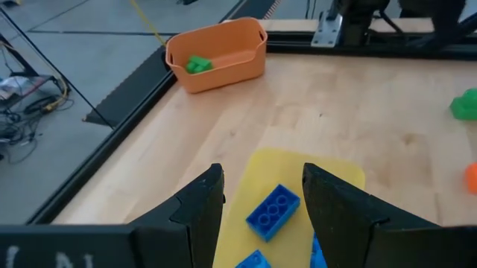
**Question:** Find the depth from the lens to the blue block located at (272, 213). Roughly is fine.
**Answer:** 11 inches or so.

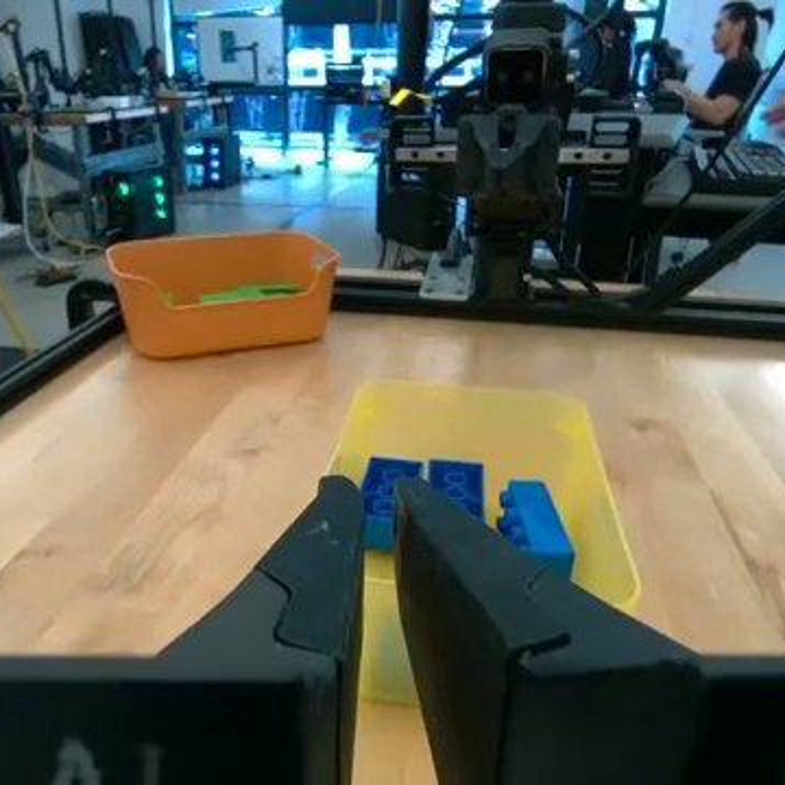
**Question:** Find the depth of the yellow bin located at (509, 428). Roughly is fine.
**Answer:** 16 inches or so.

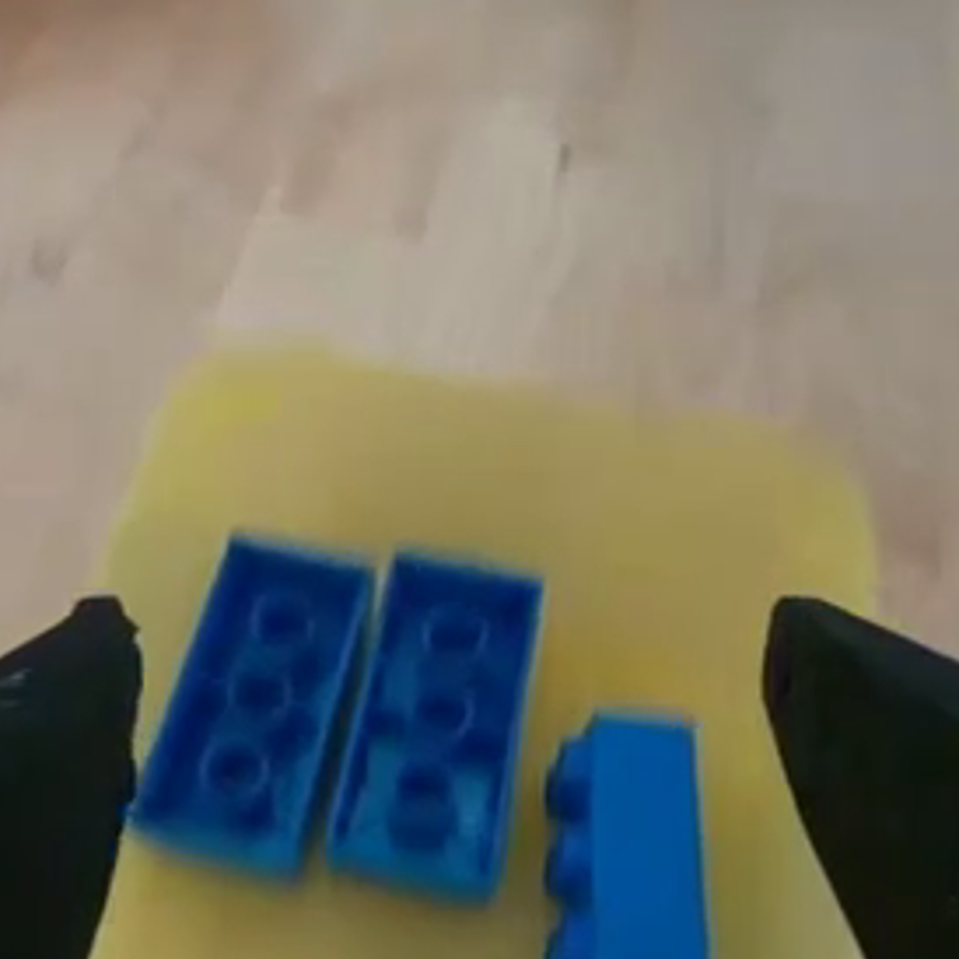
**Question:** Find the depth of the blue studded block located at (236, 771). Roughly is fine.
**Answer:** 8 inches or so.

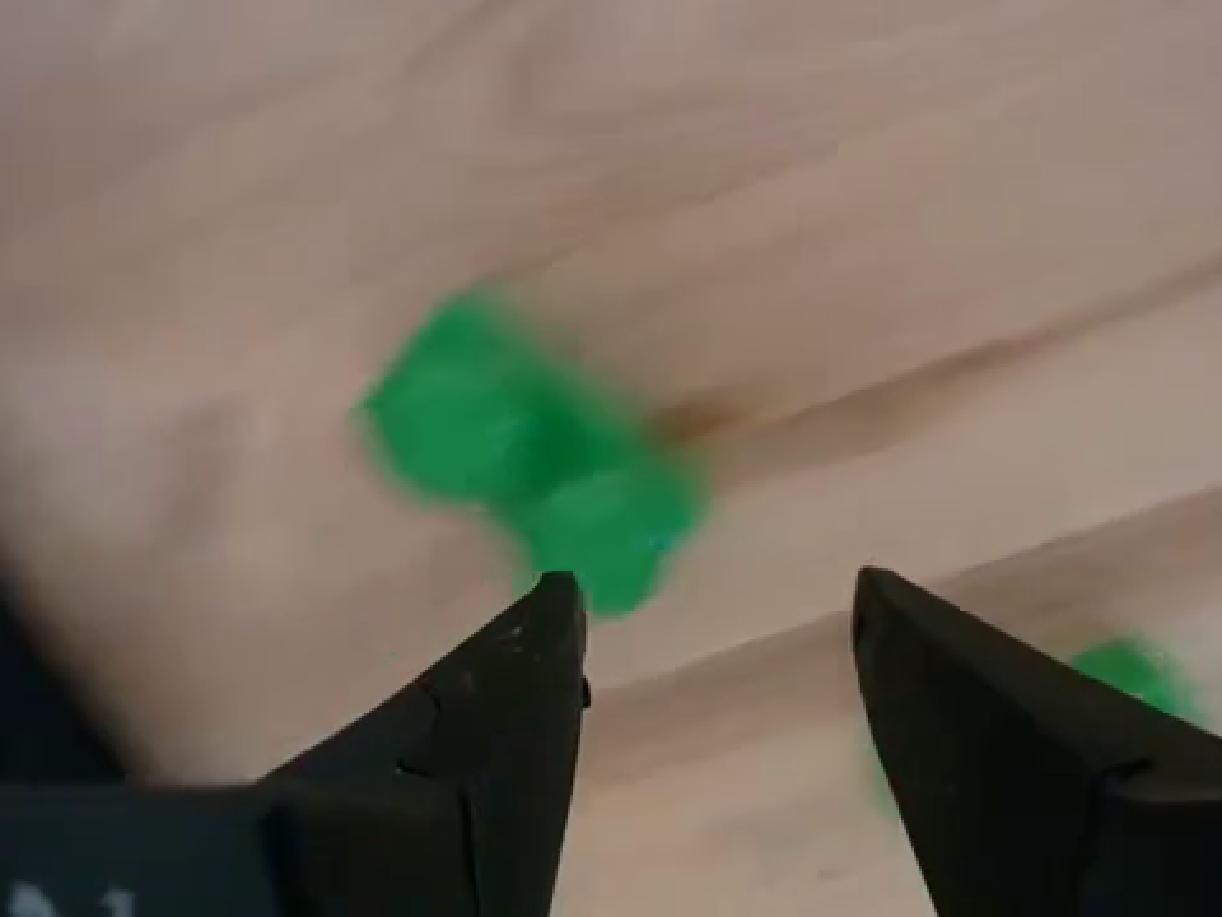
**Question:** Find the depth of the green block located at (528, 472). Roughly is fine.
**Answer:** 7 inches or so.

